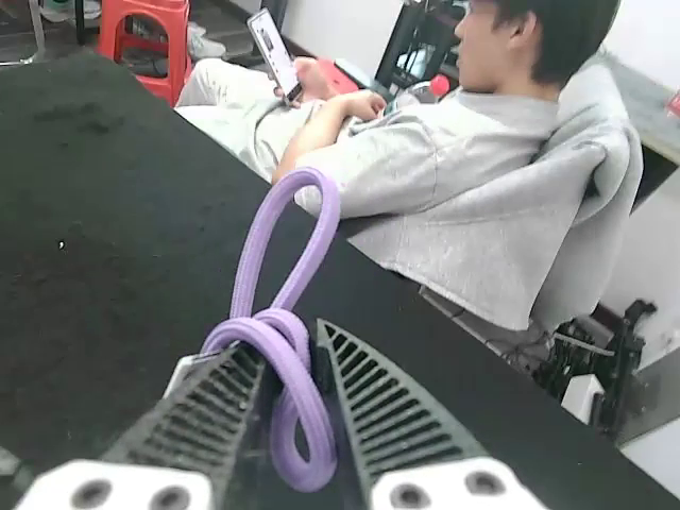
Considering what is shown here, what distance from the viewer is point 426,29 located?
128.3cm

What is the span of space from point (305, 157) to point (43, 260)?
1.389 feet

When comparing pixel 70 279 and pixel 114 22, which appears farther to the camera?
pixel 114 22

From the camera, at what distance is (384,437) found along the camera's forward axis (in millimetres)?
95

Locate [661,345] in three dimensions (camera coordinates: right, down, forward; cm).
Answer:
(93.4, 27.5, 137.8)

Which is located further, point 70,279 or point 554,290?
point 554,290

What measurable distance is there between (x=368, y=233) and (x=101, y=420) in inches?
17.91

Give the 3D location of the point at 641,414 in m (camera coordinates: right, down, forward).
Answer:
(0.728, 0.392, 1.144)

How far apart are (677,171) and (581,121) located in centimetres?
109.3

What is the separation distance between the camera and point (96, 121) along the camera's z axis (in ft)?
2.09

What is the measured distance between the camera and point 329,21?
2.59m

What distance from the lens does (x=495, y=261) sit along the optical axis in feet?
2.18

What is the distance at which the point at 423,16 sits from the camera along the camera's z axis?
4.134 feet

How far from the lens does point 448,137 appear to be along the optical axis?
65.5cm

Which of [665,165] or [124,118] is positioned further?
[665,165]

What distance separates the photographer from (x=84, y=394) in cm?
39.7

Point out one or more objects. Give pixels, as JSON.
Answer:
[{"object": "purple cord", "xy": [282, 244]}]

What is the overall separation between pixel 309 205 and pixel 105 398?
42.0cm
